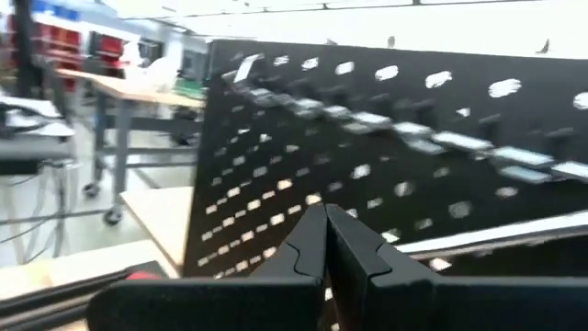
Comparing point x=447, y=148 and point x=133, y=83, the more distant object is point x=133, y=83.
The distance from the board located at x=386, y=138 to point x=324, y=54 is 6.1 cm.
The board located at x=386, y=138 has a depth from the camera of 14.5 cm.
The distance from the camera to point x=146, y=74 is 224.7 cm.
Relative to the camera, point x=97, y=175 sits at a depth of 251.4 cm.
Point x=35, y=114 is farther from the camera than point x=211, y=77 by 53.3 cm.
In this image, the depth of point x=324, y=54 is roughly 16.8 cm.
